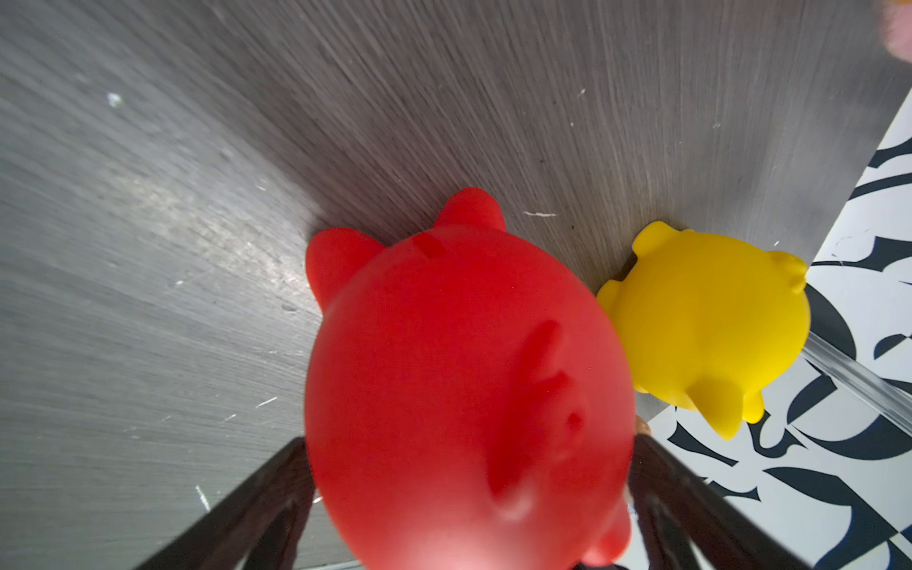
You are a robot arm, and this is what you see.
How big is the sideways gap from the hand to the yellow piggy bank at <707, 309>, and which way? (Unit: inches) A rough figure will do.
Looks like 5 inches right.
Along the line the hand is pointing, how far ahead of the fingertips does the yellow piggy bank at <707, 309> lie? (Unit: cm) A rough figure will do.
Looks like 9 centimetres.
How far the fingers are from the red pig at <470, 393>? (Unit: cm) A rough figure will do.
That's about 4 centimetres.
